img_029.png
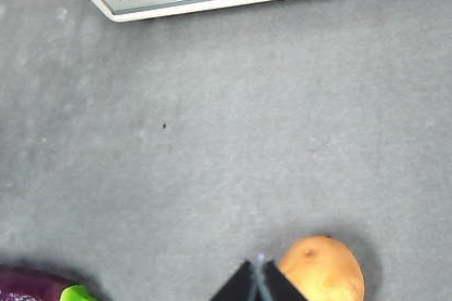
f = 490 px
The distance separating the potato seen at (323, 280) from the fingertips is 17.3 cm.
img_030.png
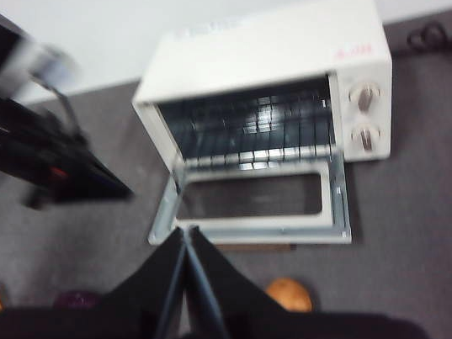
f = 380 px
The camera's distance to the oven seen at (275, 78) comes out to 49.9 cm.
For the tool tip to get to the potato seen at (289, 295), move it 12.0 cm to the right, 23.9 cm down and 24.9 cm forward.
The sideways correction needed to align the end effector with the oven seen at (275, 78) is 11.4 cm to the right.
